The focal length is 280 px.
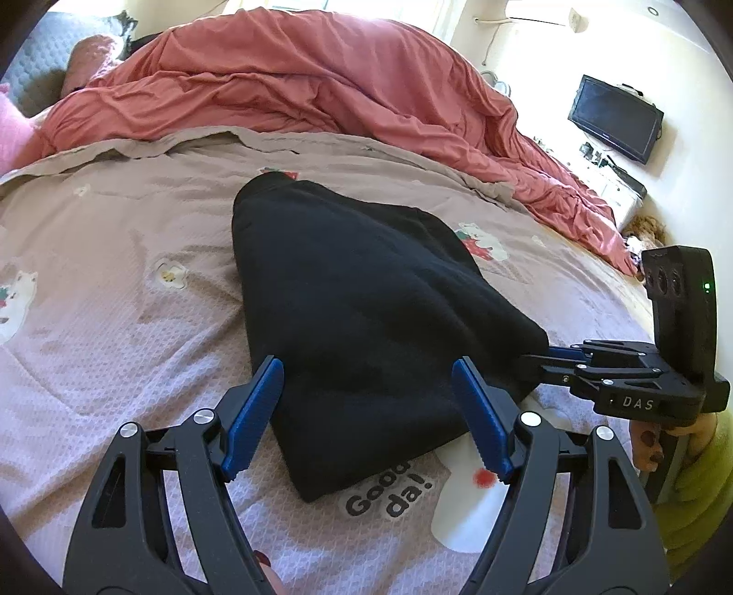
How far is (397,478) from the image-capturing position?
124 mm

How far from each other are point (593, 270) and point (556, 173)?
494 millimetres

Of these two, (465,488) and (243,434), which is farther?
(465,488)

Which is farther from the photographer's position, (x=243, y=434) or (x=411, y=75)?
(x=411, y=75)

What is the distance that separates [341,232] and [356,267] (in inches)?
1.43

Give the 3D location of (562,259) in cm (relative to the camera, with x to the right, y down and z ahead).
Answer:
(38.7, -6.7, 45.8)

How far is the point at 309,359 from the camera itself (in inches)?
5.00

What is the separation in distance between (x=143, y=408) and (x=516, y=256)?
46.6cm

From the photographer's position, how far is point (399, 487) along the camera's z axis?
11.7 centimetres

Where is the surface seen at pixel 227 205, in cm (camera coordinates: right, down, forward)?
(-15.8, -9.9, 28.2)

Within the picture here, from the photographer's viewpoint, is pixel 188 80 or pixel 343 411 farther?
pixel 188 80

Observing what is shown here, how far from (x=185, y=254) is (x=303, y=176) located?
225 millimetres

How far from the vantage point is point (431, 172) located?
0.545 meters

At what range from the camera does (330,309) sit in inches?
5.55

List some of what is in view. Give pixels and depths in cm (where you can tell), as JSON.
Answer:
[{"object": "pinkish bedcover", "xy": [138, 321], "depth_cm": 14.6}, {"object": "wall-mounted television", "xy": [614, 119]}, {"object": "rumpled salmon duvet", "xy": [321, 92], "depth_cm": 49.3}]

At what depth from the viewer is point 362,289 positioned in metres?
0.151

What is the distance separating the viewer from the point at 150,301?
0.160 meters

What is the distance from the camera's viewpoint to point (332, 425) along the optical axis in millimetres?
114
